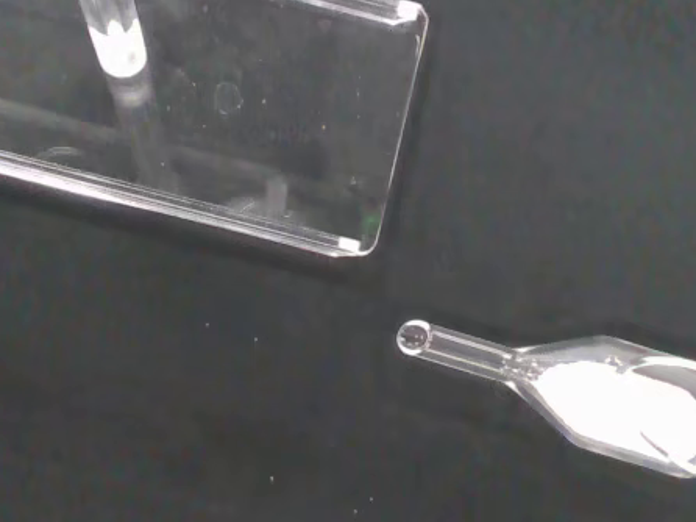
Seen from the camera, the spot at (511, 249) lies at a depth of 33 centimeters.
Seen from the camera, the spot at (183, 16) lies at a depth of 34 centimeters.
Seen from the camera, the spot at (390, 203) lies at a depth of 33 centimeters.
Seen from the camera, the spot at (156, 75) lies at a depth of 33 centimeters.
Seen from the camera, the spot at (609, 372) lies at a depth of 31 centimeters.
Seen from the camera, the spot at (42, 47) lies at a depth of 33 centimeters.
